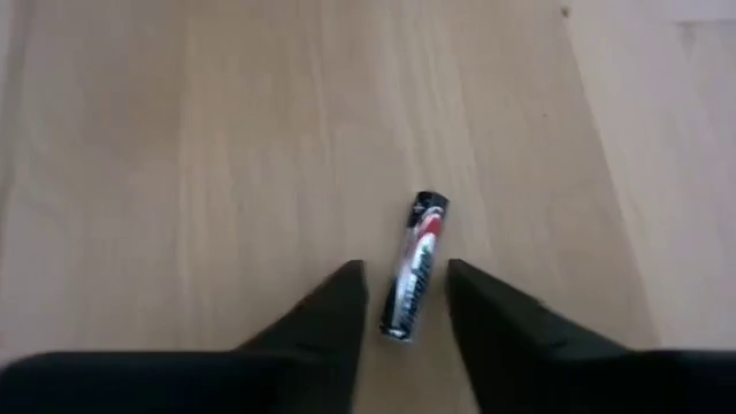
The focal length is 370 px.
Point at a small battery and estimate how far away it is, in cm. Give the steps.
Pixel: (426, 222)
Edges: (394, 338), (433, 192)
Span in the image = √((433 - 394)² + (338 - 192)²) = 151 px
Real span ≈ 4.0 cm
Depth = focal length × real span / span in the image = 370 × 4.0 / 151 = 9.8 cm
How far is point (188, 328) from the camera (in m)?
0.091
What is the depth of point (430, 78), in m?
0.116
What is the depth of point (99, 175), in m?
0.097
